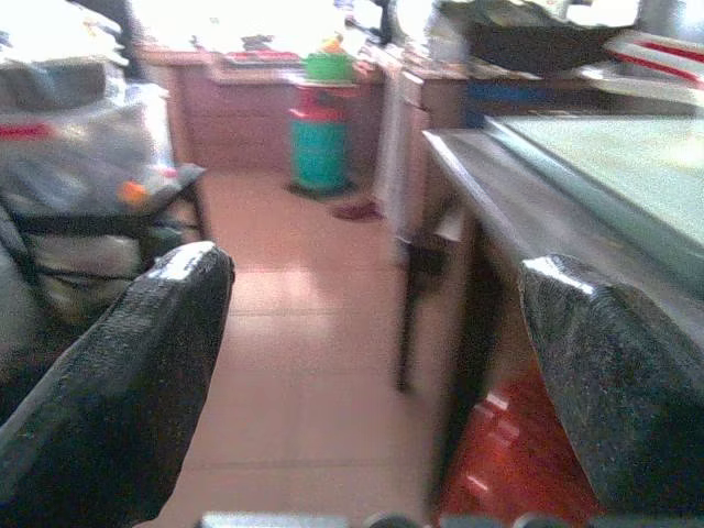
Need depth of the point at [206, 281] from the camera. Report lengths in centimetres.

approx. 8.1 centimetres

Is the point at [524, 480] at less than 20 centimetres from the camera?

no

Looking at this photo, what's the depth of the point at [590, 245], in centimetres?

approx. 26.8 centimetres

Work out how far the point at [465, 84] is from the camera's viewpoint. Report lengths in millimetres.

approx. 1156 millimetres

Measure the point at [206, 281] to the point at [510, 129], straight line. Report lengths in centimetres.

approx. 47.0 centimetres

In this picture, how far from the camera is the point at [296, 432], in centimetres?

approx. 100.9 centimetres

